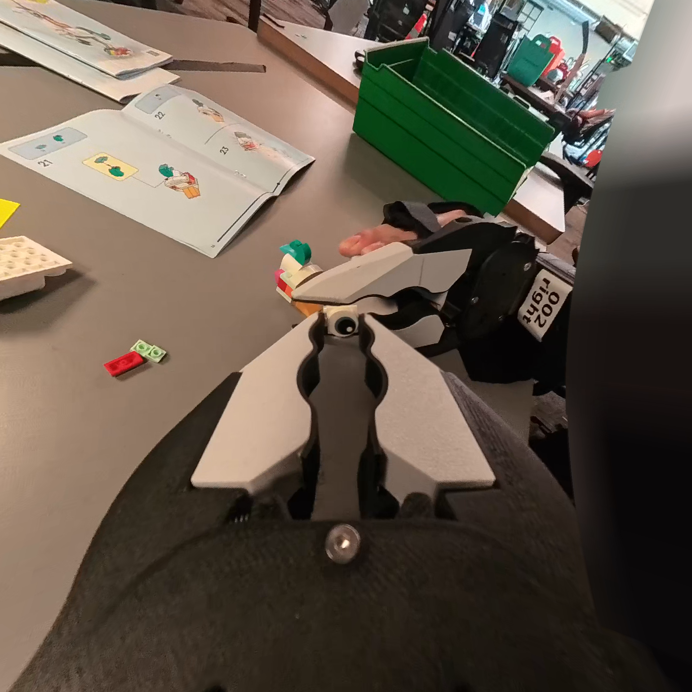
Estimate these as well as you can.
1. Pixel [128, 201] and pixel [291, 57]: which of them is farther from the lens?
Pixel [291, 57].
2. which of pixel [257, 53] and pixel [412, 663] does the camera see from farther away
Pixel [257, 53].
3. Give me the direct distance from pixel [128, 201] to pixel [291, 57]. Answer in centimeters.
60.1 centimeters.
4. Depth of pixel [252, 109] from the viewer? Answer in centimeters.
40.5 centimeters.
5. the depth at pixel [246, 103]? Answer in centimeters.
40.8 centimeters.
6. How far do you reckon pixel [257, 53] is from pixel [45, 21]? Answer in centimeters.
33.0 centimeters.
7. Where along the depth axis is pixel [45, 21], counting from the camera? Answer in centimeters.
32.1 centimeters.
